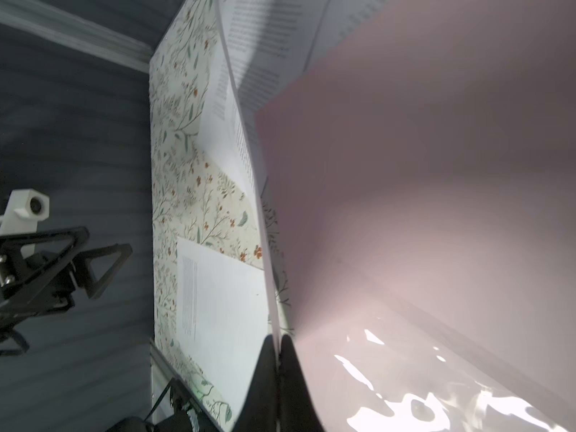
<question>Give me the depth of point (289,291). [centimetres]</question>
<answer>Approximately 26.7 centimetres</answer>
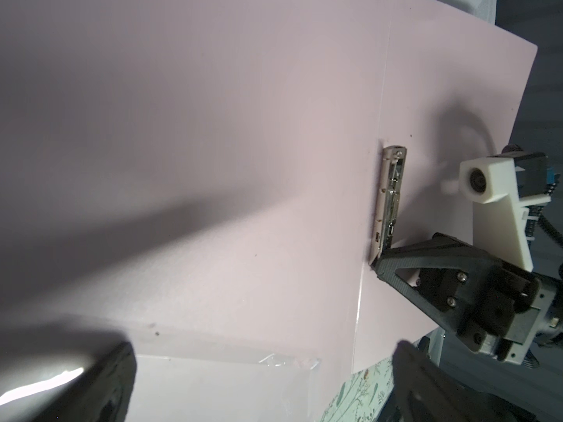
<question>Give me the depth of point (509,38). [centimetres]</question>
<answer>Approximately 27.1 centimetres</answer>
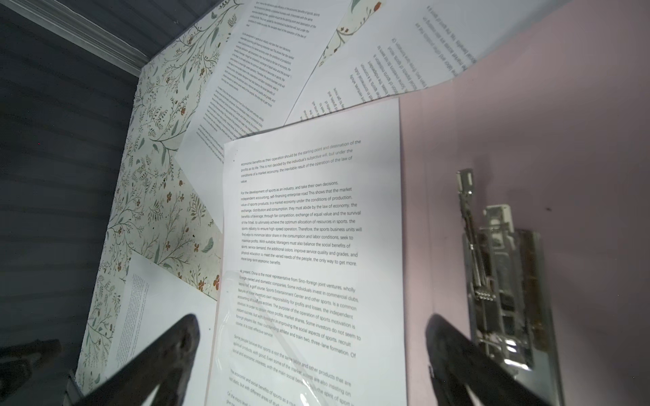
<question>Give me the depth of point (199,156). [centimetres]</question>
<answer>Approximately 35.5 centimetres</answer>
